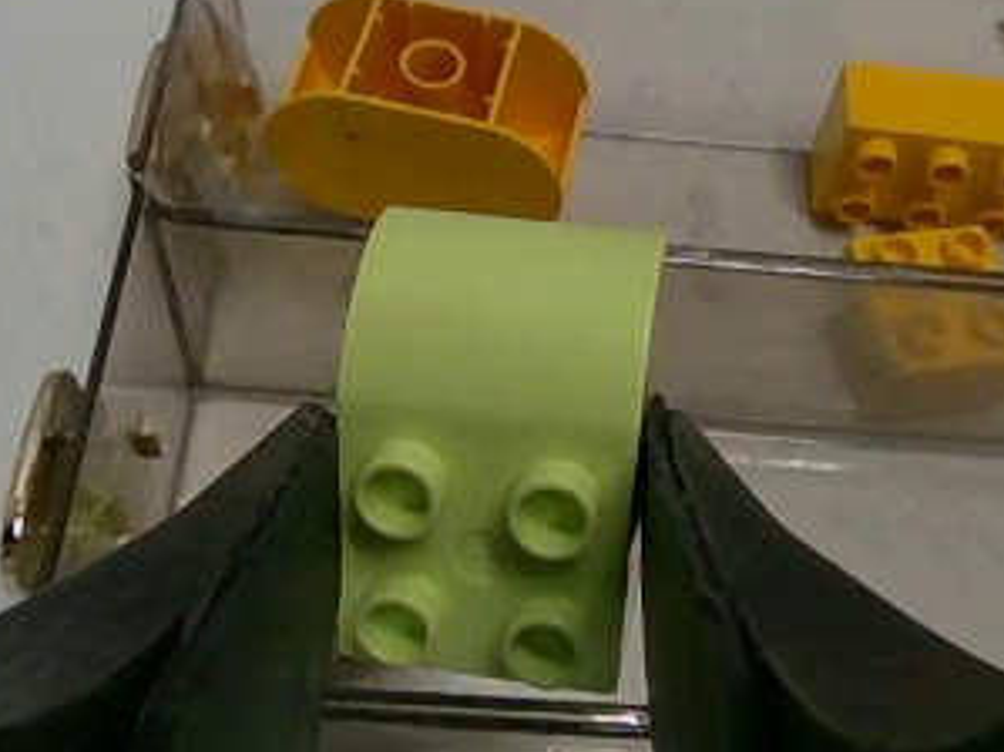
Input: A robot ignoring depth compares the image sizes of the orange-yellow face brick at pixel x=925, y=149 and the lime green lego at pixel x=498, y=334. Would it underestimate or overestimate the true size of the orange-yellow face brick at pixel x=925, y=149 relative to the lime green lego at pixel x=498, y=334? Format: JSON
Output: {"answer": "underestimate"}
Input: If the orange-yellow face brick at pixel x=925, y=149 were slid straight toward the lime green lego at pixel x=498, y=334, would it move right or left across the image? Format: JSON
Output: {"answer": "left"}
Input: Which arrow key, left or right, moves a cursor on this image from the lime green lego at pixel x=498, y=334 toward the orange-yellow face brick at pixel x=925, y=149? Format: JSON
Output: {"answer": "right"}
